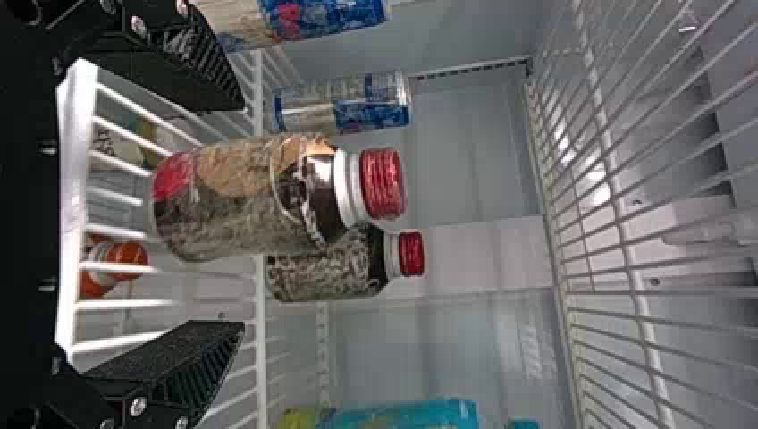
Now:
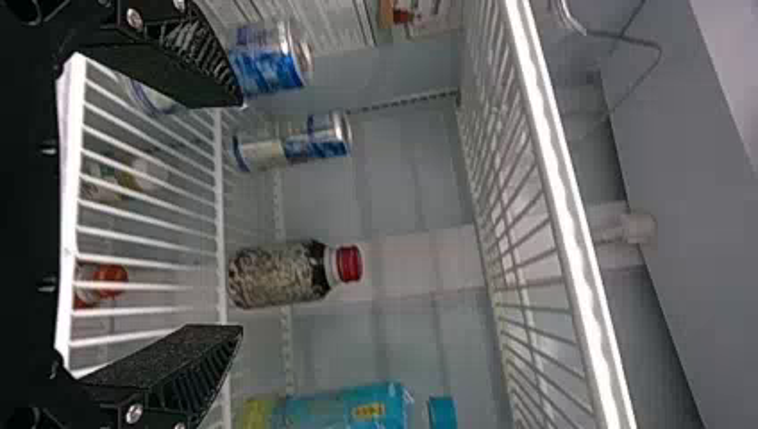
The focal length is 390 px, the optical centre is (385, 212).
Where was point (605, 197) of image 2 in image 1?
[701, 189]
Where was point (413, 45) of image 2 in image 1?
out of view
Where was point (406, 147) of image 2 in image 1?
[463, 124]
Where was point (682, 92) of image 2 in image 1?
out of view
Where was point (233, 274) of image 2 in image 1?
[273, 260]
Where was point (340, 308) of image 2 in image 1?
[385, 306]
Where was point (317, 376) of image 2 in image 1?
[354, 380]
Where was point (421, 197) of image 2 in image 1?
[479, 182]
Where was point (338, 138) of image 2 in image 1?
[401, 103]
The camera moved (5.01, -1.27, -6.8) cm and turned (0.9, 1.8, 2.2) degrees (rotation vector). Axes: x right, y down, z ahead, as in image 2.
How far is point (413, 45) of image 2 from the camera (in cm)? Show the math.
Same point in image 1: out of view, so can't triangulate
Depth: about 44.4 cm
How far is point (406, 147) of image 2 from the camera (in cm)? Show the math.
Same point in image 1: (463, 124)
Lens distortion: small
With the camera's turn undone = (463, 124) rotated by (-0.9, -1.8, -2.2) degrees = (447, 128)
Shift in x = 447 - 406 = 41 px
Pixels from centre = 447 - 385 = 62 px
Depth = (focal length * move right - pixels from centre * move ahead) / shift = (390 * 5.01 - 62 * (-6.8)) / 41 = (1953.9 - (-421.6)) / 41 = 2375.5 / 41 = 57.9 cm
